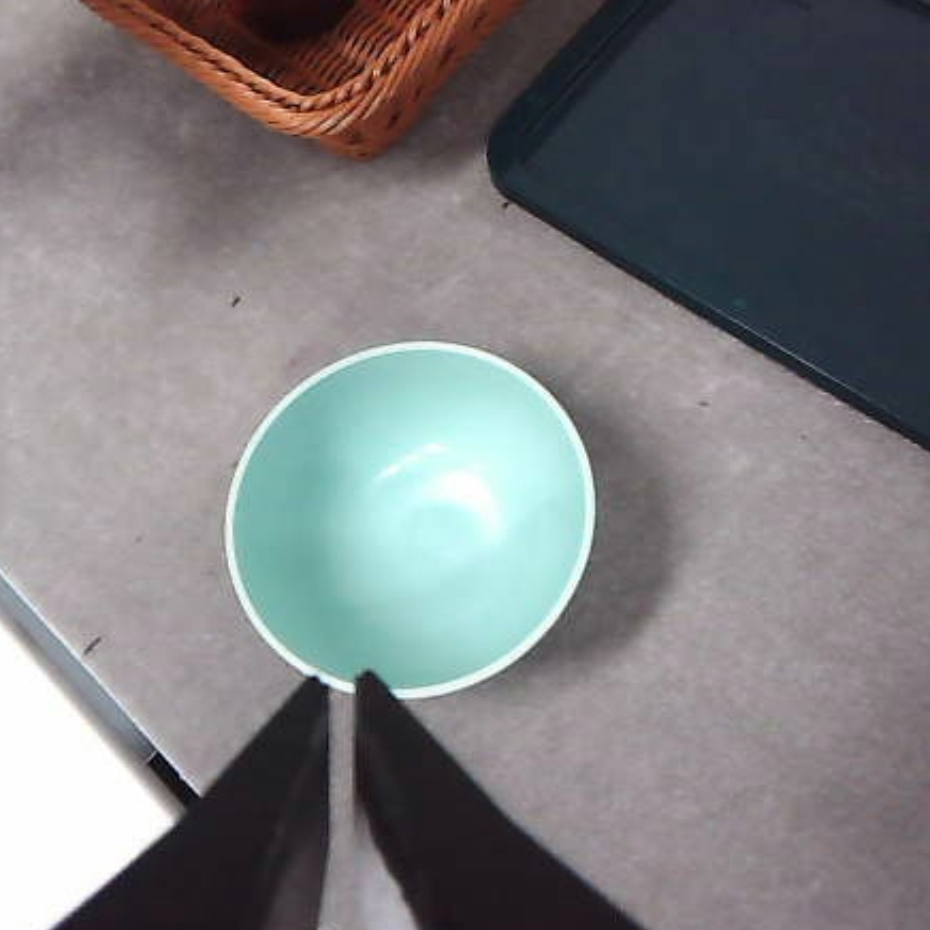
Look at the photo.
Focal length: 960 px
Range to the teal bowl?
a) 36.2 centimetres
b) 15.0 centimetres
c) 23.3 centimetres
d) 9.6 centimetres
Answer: a) 36.2 centimetres
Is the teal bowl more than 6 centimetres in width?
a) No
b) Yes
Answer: b) Yes
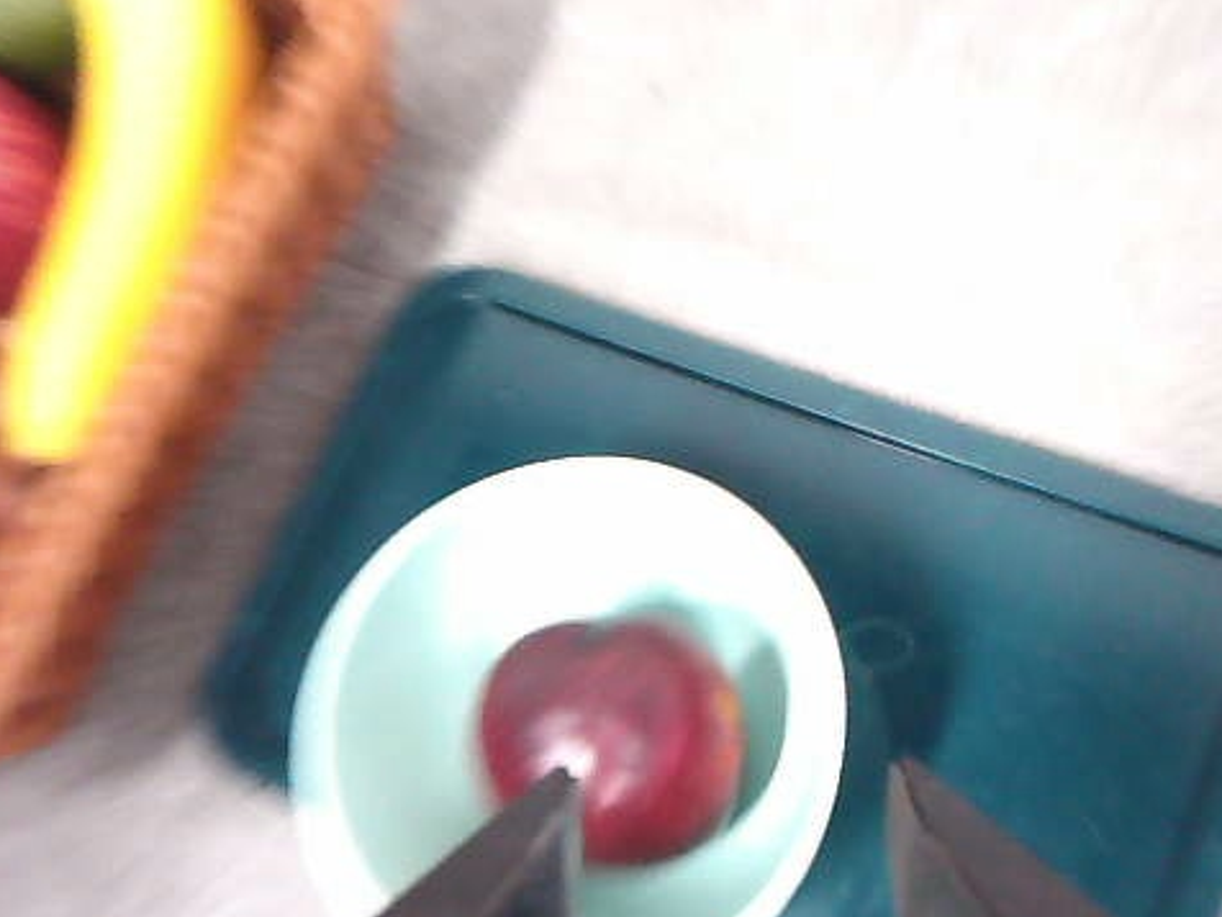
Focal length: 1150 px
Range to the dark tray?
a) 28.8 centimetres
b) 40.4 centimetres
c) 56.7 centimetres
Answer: a) 28.8 centimetres
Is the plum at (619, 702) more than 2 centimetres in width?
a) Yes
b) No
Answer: a) Yes
